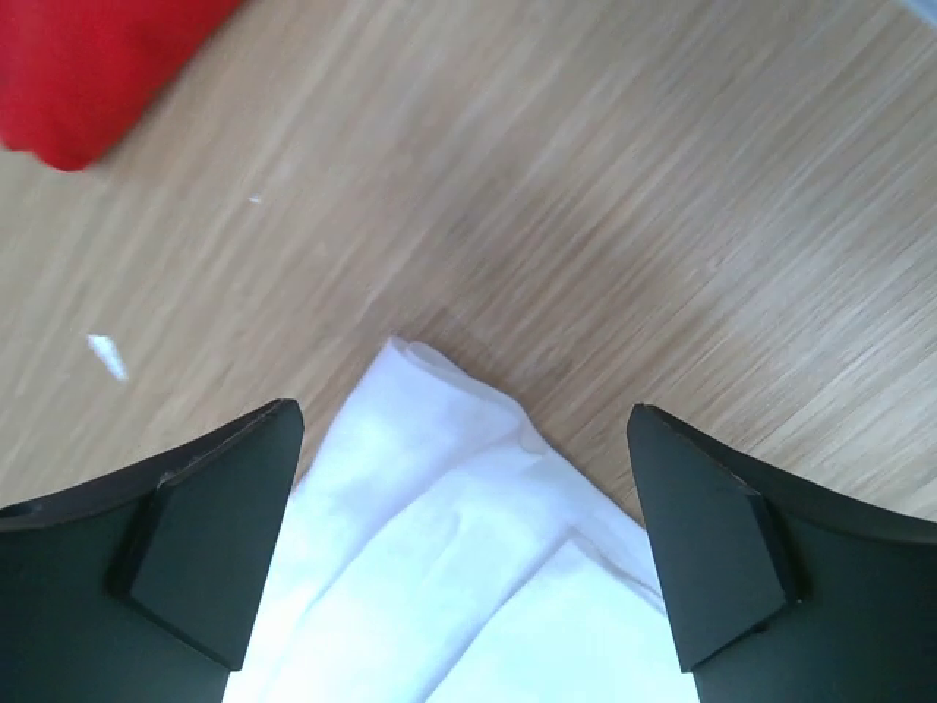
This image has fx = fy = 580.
Prompt: distance gripper fingertips→the cloth near x=454, y=564? Answer in inches. Number only.
Response: 4

